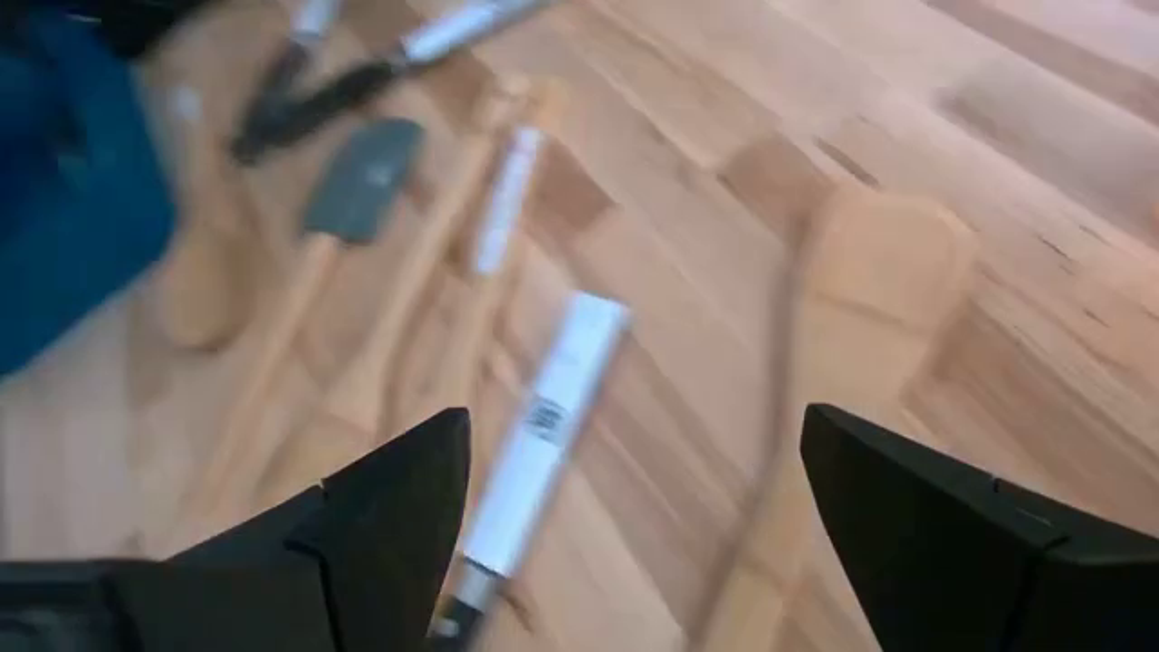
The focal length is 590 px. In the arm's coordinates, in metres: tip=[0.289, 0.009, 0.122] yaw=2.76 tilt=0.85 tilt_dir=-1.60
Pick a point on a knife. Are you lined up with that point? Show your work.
Knife: pixel (545, 417)
Spot straight below the gripper: (751, 510)
Gap right in the image ≈ -0.082 m
Gap up in the image ≈ 0.041 m
Image right, in the arm's axes = (cos(yaw), sin(yaw)) = (cos(2.76), sin(2.76)) = (-0.928, 0.372)
Image up, in the arm's axes = (-sin(yaw), cos(yaw)) = (-0.372, -0.928)
Move = gap right · image right + gap up · image up = -0.082 · (-0.928, 0.372) + 0.041 · (-0.372, -0.928) = (0.061, -0.069) m
Goal = tip + move = (0.289, 0.009) + (0.061, -0.069) = (0.350, -0.060) m
Distance to move = √(0.061² + (-0.069)²) = 0.092 m
Lined up (within 0.02 m)? 0.092 ≥ 0.02, so no
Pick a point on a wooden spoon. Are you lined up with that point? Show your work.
Wooden spoon: pixel (870, 272)
Spot straight below the gripper: (751, 510)
Gap right in the image ≈ 0.059 m
Gap up in the image ≈ 0.093 m
Image right, in the arm's axes = (cos(yaw), sin(yaw)) = (cos(2.76), sin(2.76)) = (-0.928, 0.372)
Image up, in the arm's axes = (-sin(yaw), cos(yaw)) = (-0.372, -0.928)
Move = gap right · image right + gap up · image up = 0.059 · (-0.928, 0.372) + 0.093 · (-0.372, -0.928) = (-0.089, -0.064) m
Goal = tip + move = (0.289, 0.009) + (-0.089, -0.064) = (0.200, -0.055) m
Distance to move = √((-0.089)² + (-0.064)²) = 0.110 m
Lined up (within 0.02 m)? 0.110 ≥ 0.02, so no
